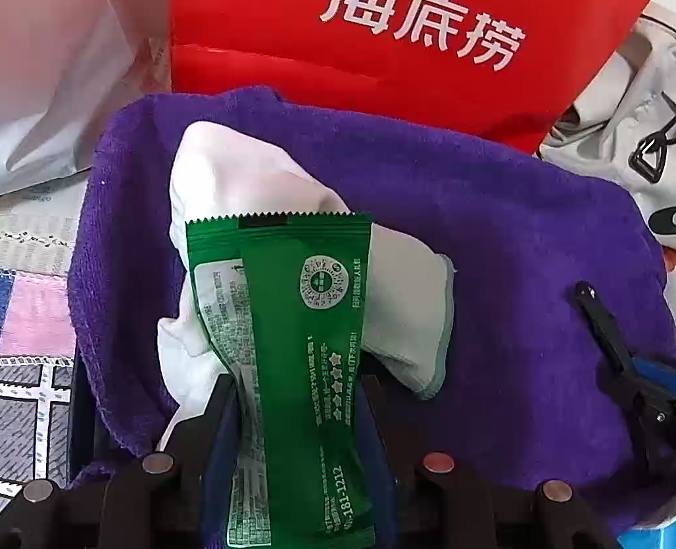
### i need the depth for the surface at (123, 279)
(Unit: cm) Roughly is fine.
Approx. 12 cm.

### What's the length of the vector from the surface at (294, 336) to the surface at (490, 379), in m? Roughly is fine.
Approx. 0.12 m.

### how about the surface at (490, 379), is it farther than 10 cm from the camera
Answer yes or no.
Yes.

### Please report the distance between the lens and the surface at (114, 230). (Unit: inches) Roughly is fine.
Approx. 5 in.

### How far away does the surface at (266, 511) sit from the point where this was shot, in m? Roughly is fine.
Approx. 0.10 m.

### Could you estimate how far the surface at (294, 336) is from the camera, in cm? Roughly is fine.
Approx. 11 cm.

